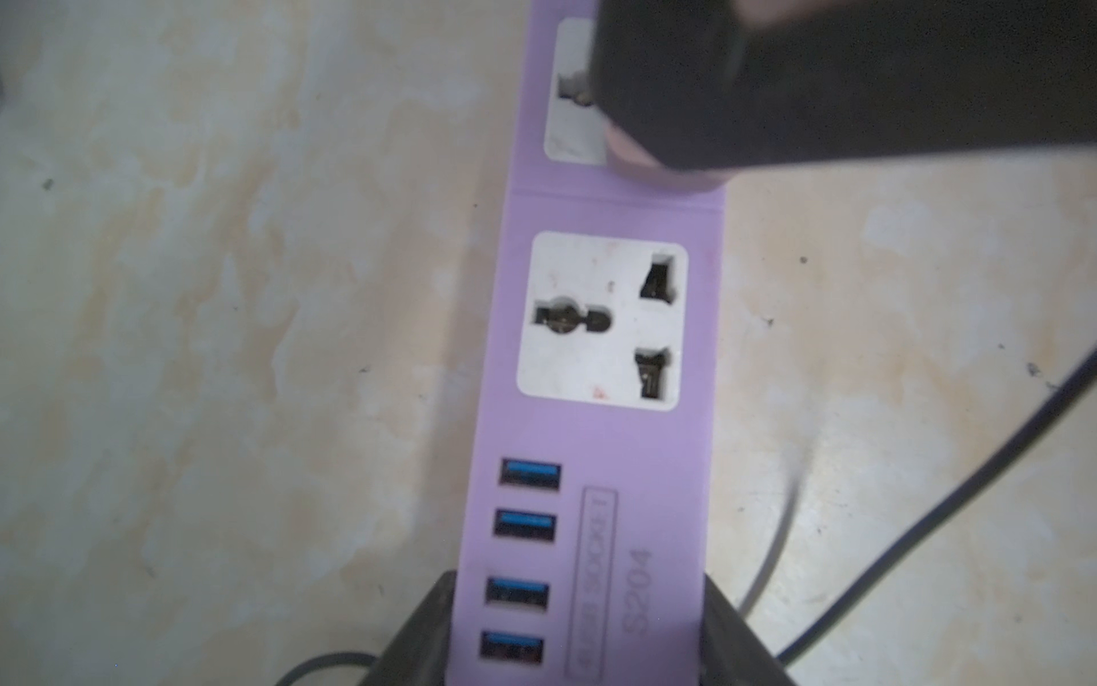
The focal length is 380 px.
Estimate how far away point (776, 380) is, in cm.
10.0
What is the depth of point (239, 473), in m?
0.099
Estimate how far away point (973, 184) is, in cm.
10.6
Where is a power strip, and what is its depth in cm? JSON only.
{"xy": [594, 427], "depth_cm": 7.1}
